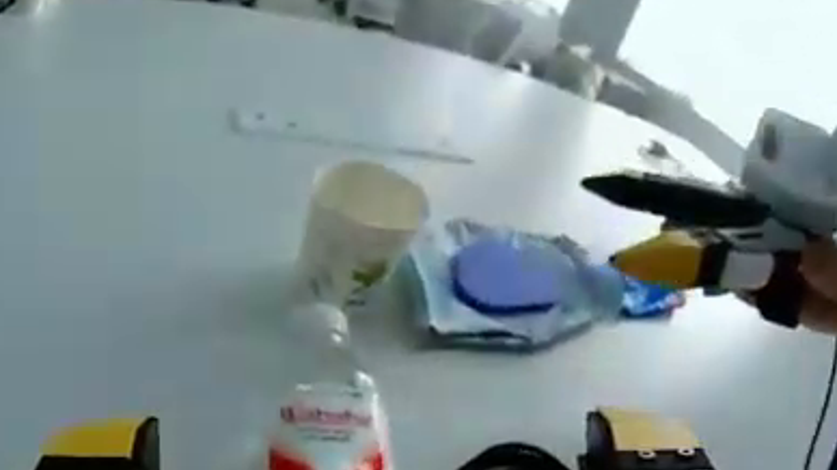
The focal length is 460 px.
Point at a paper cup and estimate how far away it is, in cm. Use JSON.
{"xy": [350, 188], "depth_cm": 28.6}
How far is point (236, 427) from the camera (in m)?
0.206
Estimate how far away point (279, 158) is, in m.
0.424
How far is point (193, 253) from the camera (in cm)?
29.3
